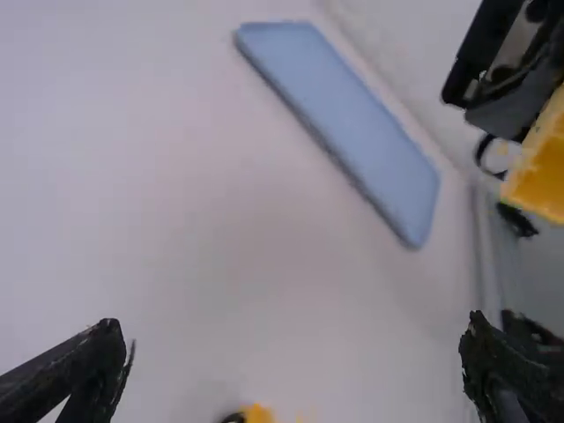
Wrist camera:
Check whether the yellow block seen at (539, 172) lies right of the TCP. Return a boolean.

True

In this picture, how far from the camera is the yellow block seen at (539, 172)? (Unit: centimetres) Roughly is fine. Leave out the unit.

13

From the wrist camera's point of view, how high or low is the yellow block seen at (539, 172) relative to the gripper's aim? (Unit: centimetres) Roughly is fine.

up 3

